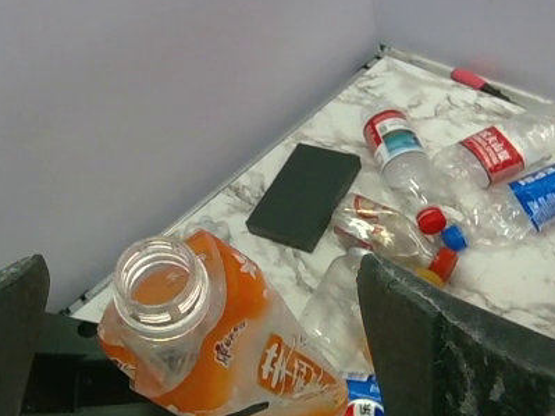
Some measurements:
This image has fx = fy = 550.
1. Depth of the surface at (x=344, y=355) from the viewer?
about 24.8 inches
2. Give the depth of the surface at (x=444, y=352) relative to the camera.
about 3.7 inches
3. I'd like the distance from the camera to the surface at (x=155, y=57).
about 27.9 inches
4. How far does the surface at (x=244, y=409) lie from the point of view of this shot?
about 9.4 inches
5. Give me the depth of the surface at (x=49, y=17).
about 23.2 inches
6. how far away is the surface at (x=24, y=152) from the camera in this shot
about 25.5 inches
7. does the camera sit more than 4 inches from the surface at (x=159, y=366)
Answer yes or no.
yes
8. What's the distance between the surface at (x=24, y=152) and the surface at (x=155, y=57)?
about 8.2 inches
